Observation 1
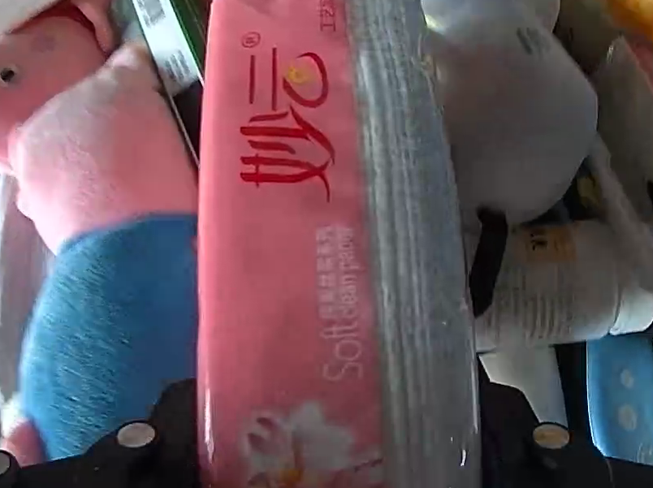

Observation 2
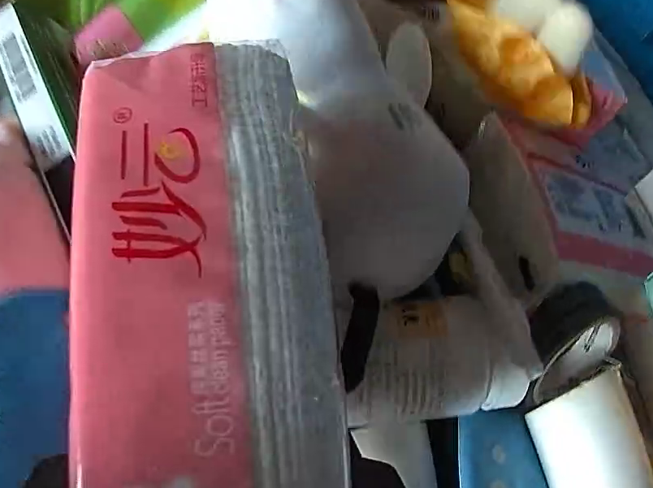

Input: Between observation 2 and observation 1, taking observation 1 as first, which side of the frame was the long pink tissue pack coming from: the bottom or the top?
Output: the top
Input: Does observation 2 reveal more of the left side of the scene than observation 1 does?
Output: no
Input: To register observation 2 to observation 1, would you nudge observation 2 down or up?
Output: up
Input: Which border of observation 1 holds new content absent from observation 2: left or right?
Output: left
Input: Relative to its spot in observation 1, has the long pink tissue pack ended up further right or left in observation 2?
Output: left
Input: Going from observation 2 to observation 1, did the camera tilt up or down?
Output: down
